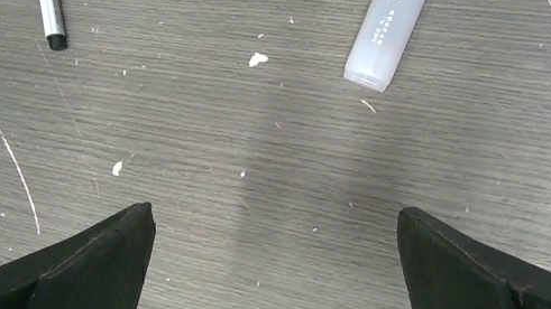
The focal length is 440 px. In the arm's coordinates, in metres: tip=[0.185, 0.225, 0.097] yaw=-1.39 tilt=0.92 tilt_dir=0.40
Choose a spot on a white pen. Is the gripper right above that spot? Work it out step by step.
White pen: at (53, 22)
Going straight down, the gripper lands at: (320, 198)
Offset right in the image ≈ -0.159 m
Offset up in the image ≈ 0.104 m
Image right, in the arm's axes = (cos(yaw), sin(yaw)) = (cos(-1.39), sin(-1.39)) = (0.180, -0.984)
Image up, in the arm's axes = (-sin(yaw), cos(yaw)) = (0.984, 0.180)
Move = offset right × image right + offset up × image up = -0.159 × (0.180, -0.984) + 0.104 × (0.984, 0.180) = (0.074, 0.175) m
Target = tip + move = (0.185, 0.225) + (0.074, 0.175) = (0.259, 0.400) m
Distance to move = √(0.074² + 0.175²) = 0.190 m
Lined up (within 0.02 m)? 0.190 ≥ 0.02, so no
